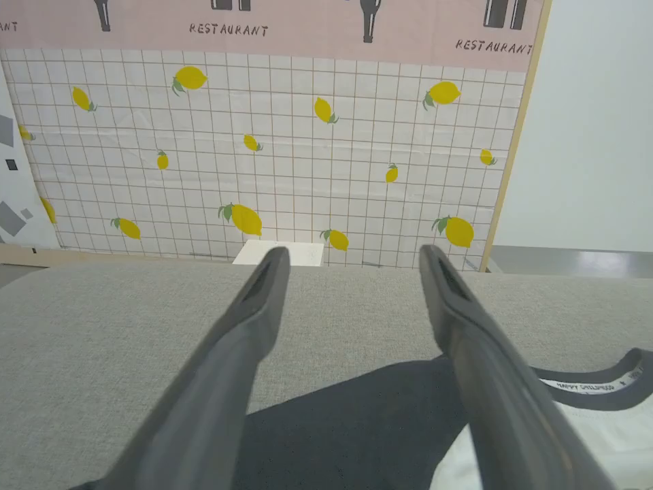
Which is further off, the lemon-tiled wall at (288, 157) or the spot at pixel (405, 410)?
The lemon-tiled wall at (288, 157)
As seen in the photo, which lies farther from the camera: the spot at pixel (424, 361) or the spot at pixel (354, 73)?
The spot at pixel (354, 73)
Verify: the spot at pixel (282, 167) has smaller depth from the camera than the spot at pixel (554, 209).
Yes
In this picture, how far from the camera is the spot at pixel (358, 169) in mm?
848 millimeters
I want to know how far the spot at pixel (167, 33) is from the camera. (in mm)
729 millimeters
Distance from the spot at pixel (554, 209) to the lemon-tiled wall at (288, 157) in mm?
848 millimeters
